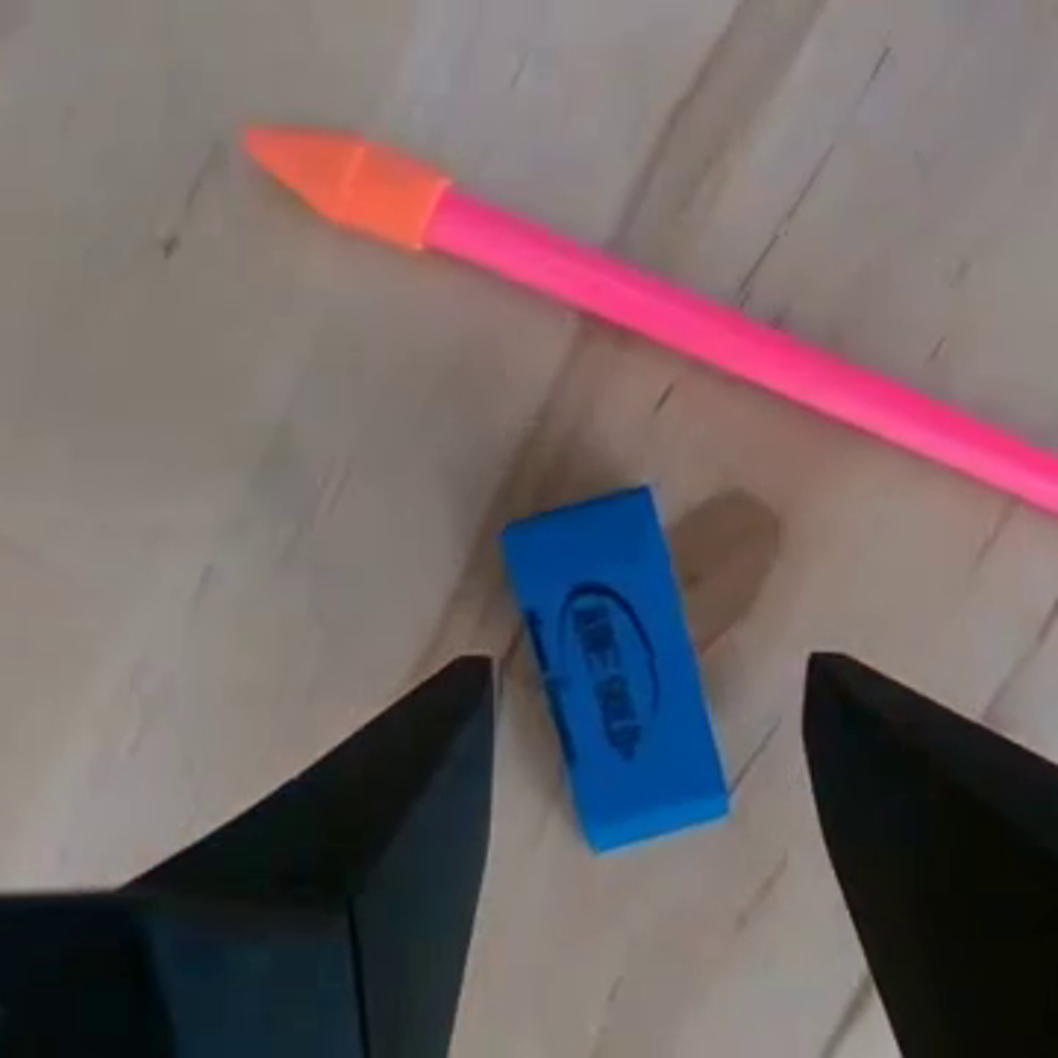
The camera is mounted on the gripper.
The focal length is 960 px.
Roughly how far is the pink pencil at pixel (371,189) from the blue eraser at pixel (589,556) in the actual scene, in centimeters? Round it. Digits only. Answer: 5
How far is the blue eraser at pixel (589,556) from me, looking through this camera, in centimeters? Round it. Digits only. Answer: 12
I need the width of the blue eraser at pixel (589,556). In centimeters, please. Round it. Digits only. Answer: 2
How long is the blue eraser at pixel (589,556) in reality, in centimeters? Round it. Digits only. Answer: 4
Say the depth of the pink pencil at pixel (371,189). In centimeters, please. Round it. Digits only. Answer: 12
